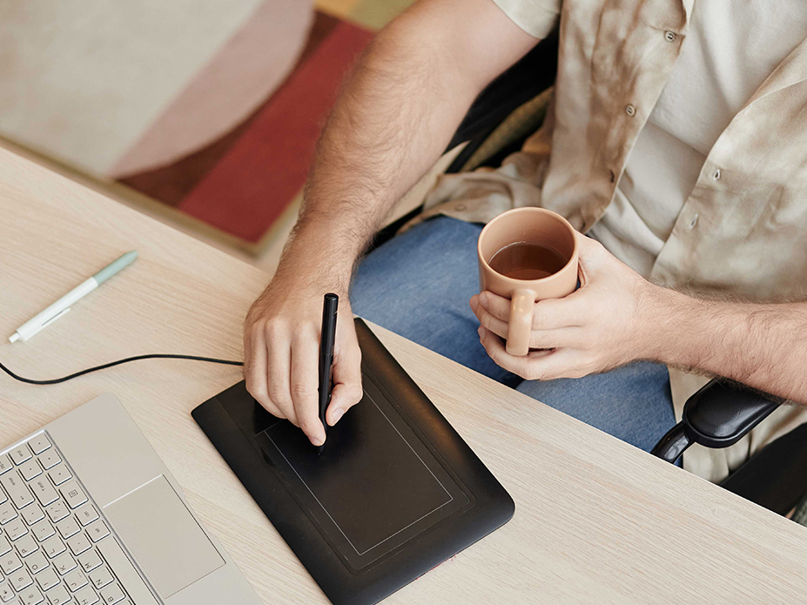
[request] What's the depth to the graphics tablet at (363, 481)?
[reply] 95.3 cm
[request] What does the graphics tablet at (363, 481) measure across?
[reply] 20.2 cm
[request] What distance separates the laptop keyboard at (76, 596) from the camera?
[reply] 90.1 cm
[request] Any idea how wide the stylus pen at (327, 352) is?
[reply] 1.0 cm
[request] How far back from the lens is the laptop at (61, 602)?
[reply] 89.8 cm
